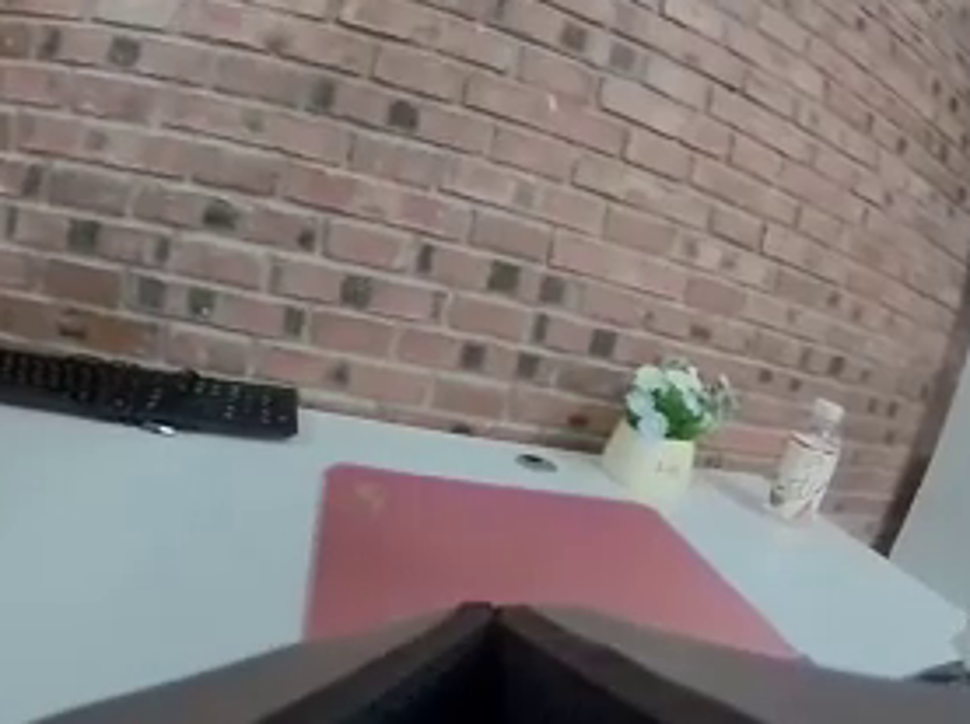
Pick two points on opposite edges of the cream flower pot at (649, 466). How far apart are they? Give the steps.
True size ≈ 12.3 cm
Opposite edges: (604, 451), (687, 478)
Apparent size = √((687 − 604)² + (478 − 451)²) = 87 px
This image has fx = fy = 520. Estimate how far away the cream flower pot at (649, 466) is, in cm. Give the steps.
Distance = focal length × true size ÷ apparent size = 520 × 12.3 ÷ 87 = 73.5 cm
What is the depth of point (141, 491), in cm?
39.0
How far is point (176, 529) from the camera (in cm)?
35.8
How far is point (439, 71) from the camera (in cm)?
63.3
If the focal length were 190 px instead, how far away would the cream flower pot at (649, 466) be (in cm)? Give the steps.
Distance = focal length × true size ÷ apparent size = 190 × 12.3 ÷ 87 = 26.9 cm
